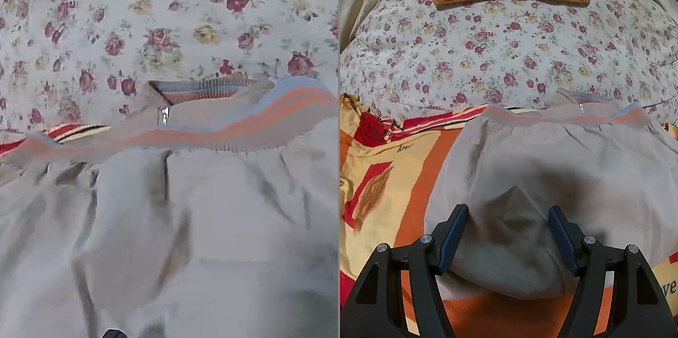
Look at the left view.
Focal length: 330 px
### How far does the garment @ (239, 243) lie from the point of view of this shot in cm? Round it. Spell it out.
Fourteen centimetres

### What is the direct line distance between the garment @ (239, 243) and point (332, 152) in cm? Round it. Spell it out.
Nine centimetres

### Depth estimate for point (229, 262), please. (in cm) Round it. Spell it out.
Fourteen centimetres

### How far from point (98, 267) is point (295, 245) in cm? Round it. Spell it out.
Nine centimetres

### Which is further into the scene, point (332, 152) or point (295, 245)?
Point (332, 152)

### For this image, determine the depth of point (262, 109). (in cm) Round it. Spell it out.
Twenty-five centimetres

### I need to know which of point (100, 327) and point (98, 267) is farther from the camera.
Point (98, 267)

